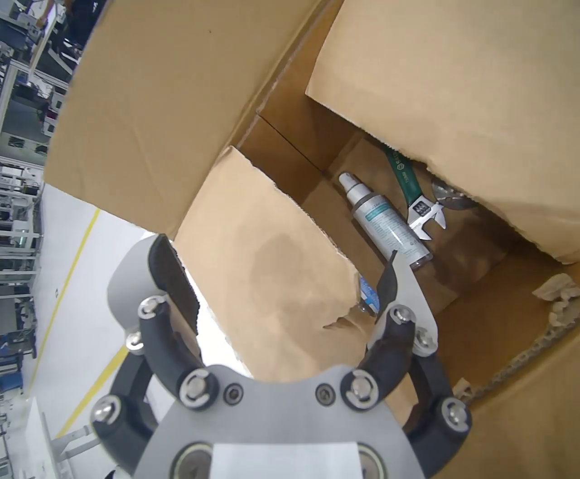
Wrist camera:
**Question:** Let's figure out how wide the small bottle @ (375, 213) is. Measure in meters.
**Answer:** 0.041 m

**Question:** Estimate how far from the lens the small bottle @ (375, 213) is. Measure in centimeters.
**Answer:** 24.4 cm

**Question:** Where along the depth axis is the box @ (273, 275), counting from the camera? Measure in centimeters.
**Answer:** 15.4 cm

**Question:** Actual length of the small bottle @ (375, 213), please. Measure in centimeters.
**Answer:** 14.7 cm

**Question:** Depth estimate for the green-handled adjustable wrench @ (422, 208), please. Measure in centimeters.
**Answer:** 24.6 cm

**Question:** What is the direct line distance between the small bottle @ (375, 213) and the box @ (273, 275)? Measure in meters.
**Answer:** 0.154 m

